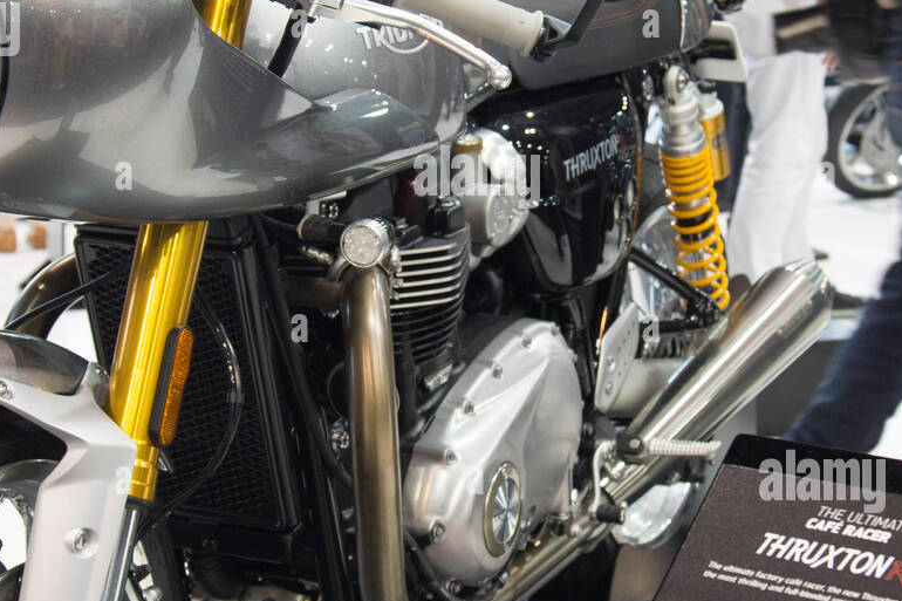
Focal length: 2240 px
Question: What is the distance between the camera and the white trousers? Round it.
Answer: around 4.5 metres

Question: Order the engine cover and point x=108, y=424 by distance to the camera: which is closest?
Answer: point x=108, y=424

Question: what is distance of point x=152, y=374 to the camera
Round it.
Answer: around 2.1 metres

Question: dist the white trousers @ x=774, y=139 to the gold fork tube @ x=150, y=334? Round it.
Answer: around 2.6 metres

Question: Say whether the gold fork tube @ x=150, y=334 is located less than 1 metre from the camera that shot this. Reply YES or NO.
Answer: NO

